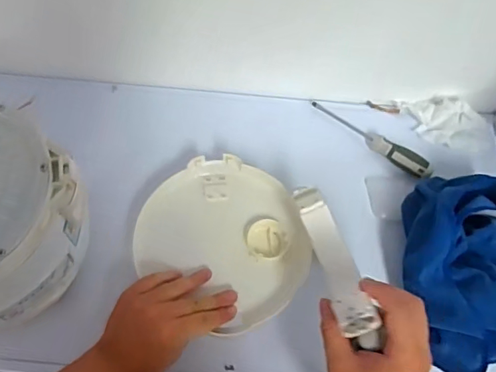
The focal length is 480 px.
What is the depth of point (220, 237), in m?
0.569
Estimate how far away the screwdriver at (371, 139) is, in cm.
68.1
